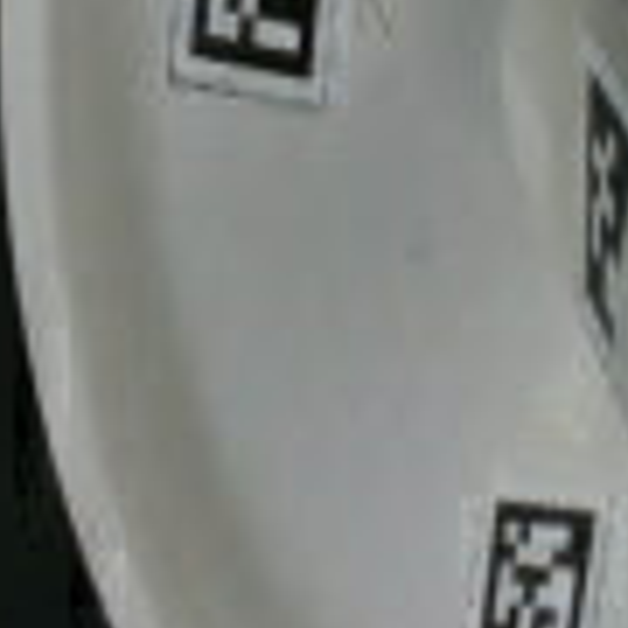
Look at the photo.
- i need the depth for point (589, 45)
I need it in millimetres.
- About 157 mm
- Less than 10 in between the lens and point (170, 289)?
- Yes
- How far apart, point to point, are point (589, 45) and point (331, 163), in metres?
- About 0.050 m
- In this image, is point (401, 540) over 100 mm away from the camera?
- Yes
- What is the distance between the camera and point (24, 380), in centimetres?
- About 19.7 cm
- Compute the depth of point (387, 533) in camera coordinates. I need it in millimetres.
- About 210 mm
